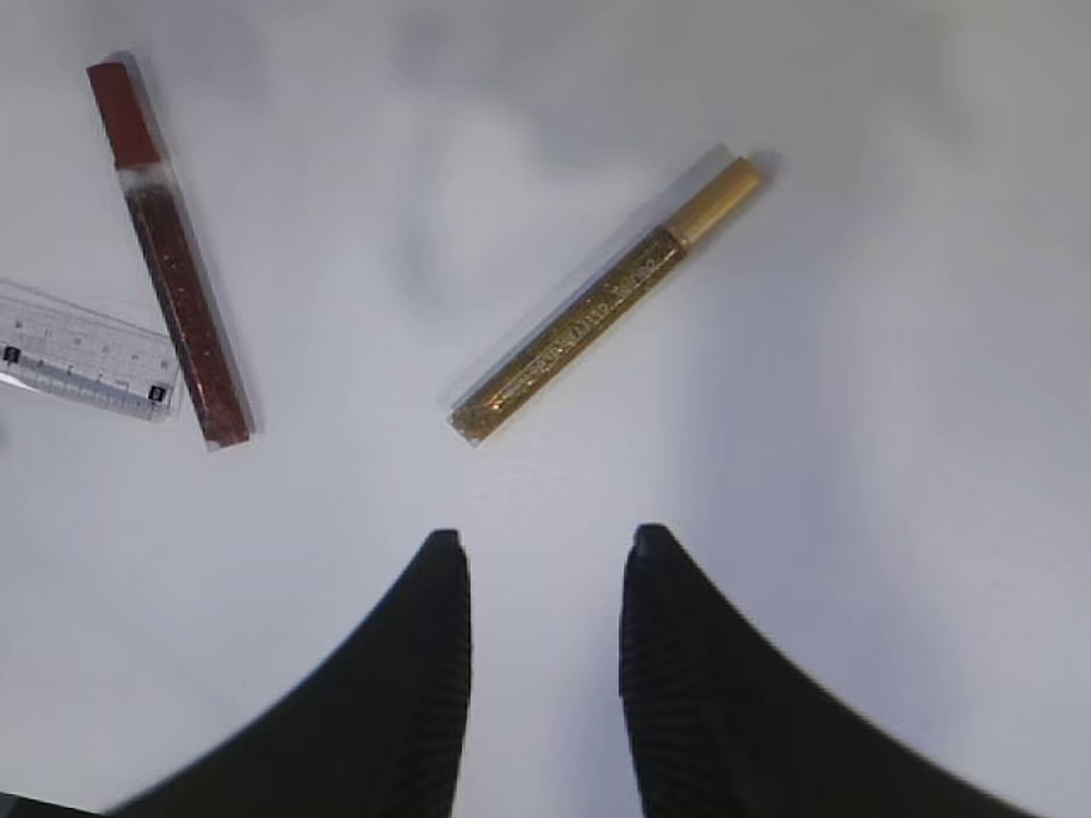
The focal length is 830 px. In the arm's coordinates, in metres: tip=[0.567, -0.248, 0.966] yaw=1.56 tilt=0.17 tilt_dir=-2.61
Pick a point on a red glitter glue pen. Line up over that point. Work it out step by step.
Red glitter glue pen: pixel (149, 188)
Where the gripper would land: (574, 316)
Error right in the picture ≈ -0.143 m
Error up in the picture ≈ 0.040 m
Picture right, in the arm's axes = (cos(yaw), sin(yaw)) = (cos(1.56), sin(1.56)) = (0.011, 1.000)
Picture up, in the arm's axes = (-sin(yaw), cos(yaw)) = (-1.000, 0.011)
Move = error right × picture right + error up × picture up = -0.143 × (0.011, 1.000) + 0.040 × (-1.000, 0.011) = (-0.042, -0.143) m
Target = tip + move = (0.567, -0.248) + (-0.042, -0.143) = (0.525, -0.391) m
Distance to move = √((-0.042)² + (-0.143)²) = 0.149 m
Lined up before moving (within 0.02 m)? 0.149 ≥ 0.02, so no
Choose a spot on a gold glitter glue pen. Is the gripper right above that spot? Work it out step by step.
Gold glitter glue pen: pixel (660, 251)
Where the gripper would land: (574, 316)
Error right in the picture ≈ 0.027 m
Error up in the picture ≈ 0.022 m
Picture right, in the arm's axes = (cos(yaw), sin(yaw)) = (cos(1.56), sin(1.56)) = (0.011, 1.000)
Picture up, in the arm's axes = (-sin(yaw), cos(yaw)) = (-1.000, 0.011)
Move = error right × picture right + error up × picture up = 0.027 × (0.011, 1.000) + 0.022 × (-1.000, 0.011) = (-0.022, 0.027) m
Target = tip + move = (0.567, -0.248) + (-0.022, 0.027) = (0.545, -0.221) m
Distance to move = √((-0.022)² + 0.027²) = 0.035 m
Lined up (within 0.02 m)? 0.035 ≥ 0.02, so no
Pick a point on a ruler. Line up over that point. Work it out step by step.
Ruler: pixel (65, 350)
Where the gripper would land: (574, 316)
Error right in the picture ≈ -0.180 m
Error up in the picture ≈ -0.015 m
Picture right, in the arm's axes = (cos(yaw), sin(yaw)) = (cos(1.56), sin(1.56)) = (0.011, 1.000)
Picture up, in the arm's axes = (-sin(yaw), cos(yaw)) = (-1.000, 0.011)
Move = error right × picture right + error up × picture up = -0.180 × (0.011, 1.000) + (-0.015) × (-1.000, 0.011) = (0.013, -0.180) m
Target = tip + move = (0.567, -0.248) + (0.013, -0.180) = (0.580, -0.428) m
Distance to move = √(0.013² + (-0.180)²) = 0.180 m
Lined up before moving (within 0.02 m)? 0.180 ≥ 0.02, so no
